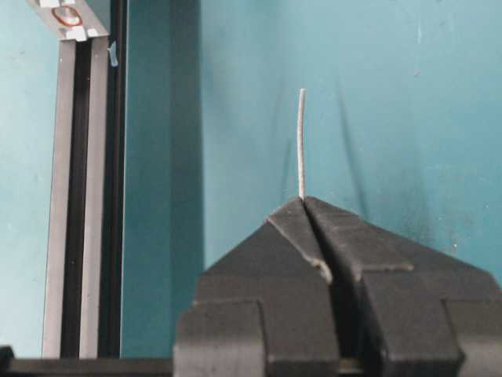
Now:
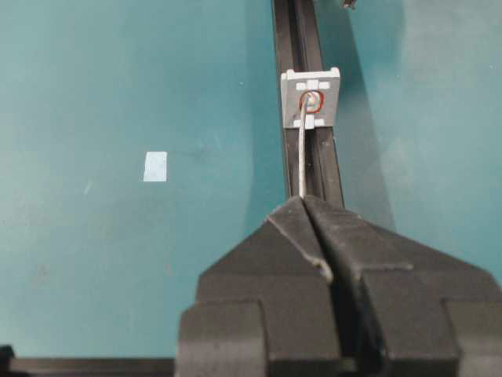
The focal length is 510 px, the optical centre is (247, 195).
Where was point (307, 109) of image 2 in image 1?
[68, 22]
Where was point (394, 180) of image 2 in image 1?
[209, 75]
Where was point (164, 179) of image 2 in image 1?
out of view
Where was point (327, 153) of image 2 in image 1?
[98, 66]
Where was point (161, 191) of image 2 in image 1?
out of view
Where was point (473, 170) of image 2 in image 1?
[291, 60]
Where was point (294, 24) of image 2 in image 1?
out of view
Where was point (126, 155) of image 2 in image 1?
out of view
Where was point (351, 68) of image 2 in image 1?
out of view
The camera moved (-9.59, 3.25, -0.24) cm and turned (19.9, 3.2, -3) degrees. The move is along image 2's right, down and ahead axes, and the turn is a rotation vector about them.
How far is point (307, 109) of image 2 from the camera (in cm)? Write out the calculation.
In image 1: (68, 22)
Lens distortion: small
Without the rotation = (68, 22) rotated by (-19.9, -3.2, 3) degrees = (51, 194)
Parallax in x = 51 - 307 = -256 px
Pixels from centre = 51 - 247 = -196 px
Depth = (focal length * move right - pixels from centre * move ahead) / parallax = (510 * (-9.59) - (-196) * (-0.24)) / (-256) = (-4890.9 - 47.04) / (-256) = -4937.94 / (-256) = 19.3 cm
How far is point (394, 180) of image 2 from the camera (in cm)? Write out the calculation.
In image 1: (209, 75)
Lens distortion: small
Without the rotation = (209, 75) rotated by (-19.9, -3.2, 3) degrees = (183, 252)
Parallax in x = 183 - 394 = -211 px
Pixels from centre = 183 - 247 = -64 px
Depth = (focal length * move right - pixels from centre * move ahead) / parallax = (510 * (-9.59) - (-64) * (-0.24)) / (-211) = (-4890.9 - 15.36) / (-211) = -4906.26 / (-211) = 23.3 cm
